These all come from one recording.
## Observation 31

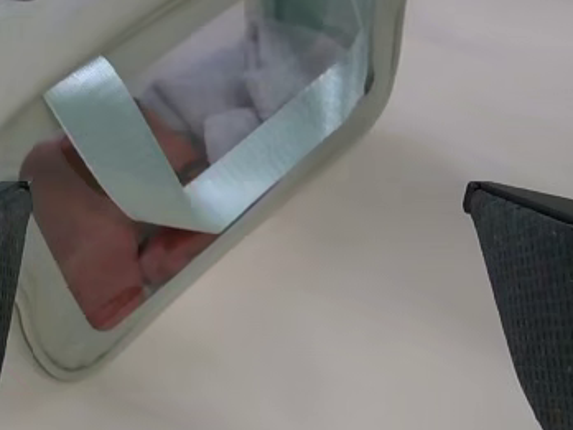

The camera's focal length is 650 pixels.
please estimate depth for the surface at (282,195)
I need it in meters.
0.320 m.
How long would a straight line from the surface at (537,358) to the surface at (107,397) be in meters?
0.206 m.
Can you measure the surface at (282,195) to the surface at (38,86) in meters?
0.166 m.
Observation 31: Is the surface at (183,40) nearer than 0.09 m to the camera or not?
No.
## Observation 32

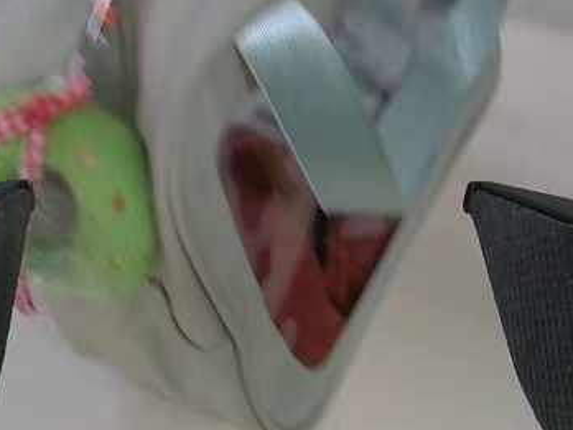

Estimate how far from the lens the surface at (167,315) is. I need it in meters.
0.178 m.
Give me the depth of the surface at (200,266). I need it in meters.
0.164 m.
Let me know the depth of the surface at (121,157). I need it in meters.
0.148 m.
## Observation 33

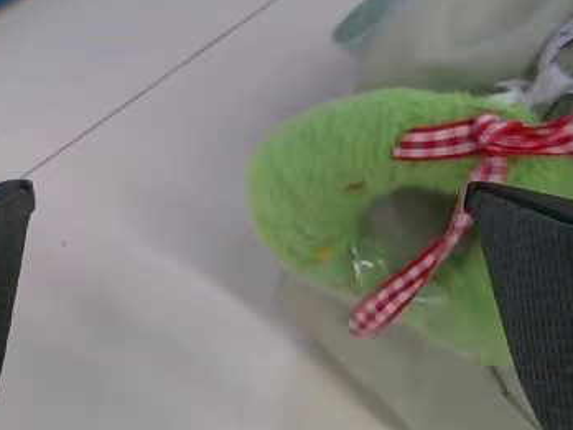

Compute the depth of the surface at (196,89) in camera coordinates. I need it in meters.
0.319 m.
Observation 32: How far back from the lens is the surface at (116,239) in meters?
0.148 m.
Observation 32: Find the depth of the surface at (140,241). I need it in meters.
0.152 m.
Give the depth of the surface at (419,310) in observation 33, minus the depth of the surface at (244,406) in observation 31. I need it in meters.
-0.124 m.
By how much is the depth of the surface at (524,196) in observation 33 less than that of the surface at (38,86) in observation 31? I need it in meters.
0.073 m.
